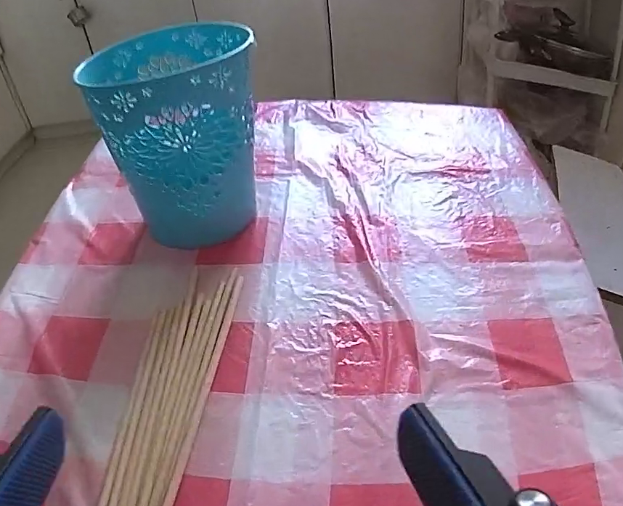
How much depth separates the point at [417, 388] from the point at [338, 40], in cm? 87.8cm
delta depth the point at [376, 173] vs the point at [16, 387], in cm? 16.7cm
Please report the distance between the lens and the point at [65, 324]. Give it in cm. 30.1cm
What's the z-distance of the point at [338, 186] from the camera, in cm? 41.2cm
